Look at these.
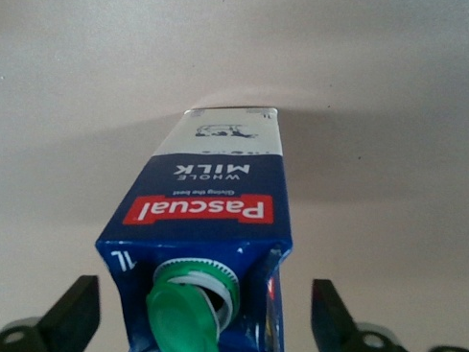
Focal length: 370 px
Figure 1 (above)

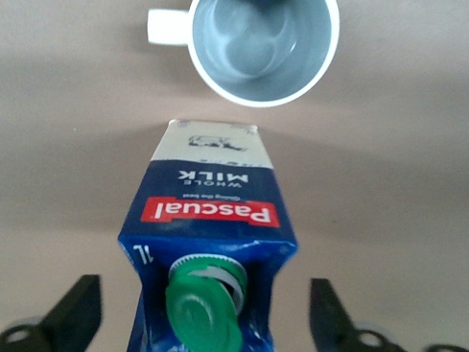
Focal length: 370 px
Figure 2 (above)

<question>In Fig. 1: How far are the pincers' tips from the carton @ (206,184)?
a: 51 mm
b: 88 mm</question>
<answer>a</answer>
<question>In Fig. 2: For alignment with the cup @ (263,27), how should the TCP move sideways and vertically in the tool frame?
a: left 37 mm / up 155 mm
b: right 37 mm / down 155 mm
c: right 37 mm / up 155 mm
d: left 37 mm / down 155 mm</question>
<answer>c</answer>
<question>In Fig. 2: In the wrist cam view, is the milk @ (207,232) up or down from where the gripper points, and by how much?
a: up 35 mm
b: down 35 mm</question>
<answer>a</answer>
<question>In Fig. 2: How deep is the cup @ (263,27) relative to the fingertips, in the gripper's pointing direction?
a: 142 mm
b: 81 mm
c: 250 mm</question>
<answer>a</answer>
